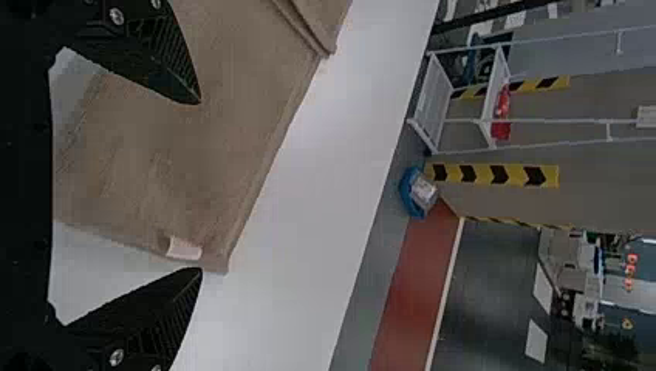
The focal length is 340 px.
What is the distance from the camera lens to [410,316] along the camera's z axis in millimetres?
2330

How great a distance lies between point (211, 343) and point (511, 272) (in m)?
4.86

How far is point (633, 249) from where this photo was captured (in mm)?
8824

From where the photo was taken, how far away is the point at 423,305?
246.3cm

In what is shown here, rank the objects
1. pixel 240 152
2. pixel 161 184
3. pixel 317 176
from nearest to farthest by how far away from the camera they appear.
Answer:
1. pixel 161 184
2. pixel 240 152
3. pixel 317 176

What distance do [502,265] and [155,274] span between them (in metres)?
4.44

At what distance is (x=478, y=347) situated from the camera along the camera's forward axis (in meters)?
3.47

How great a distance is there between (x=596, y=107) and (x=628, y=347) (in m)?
10.86

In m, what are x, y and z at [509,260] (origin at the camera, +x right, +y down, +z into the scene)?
(2.263, 0.980, 4.275)

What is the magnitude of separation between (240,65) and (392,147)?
28.6 centimetres

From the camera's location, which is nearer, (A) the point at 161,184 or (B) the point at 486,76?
(A) the point at 161,184

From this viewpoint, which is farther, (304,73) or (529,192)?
(529,192)

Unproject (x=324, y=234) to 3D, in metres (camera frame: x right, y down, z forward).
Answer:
(-0.011, 0.063, 0.425)

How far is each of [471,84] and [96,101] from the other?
2609 millimetres

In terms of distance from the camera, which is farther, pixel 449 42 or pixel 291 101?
pixel 449 42

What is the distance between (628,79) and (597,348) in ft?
35.91

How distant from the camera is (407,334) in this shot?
2298 millimetres

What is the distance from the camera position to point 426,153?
7.752 feet

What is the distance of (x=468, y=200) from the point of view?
2485 millimetres

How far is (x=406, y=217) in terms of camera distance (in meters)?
2.24

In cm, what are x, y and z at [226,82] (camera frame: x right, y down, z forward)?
(-9.6, -9.2, 30.3)

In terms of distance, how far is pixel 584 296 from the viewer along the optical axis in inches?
310.44

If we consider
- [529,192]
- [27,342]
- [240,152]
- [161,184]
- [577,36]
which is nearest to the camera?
[27,342]
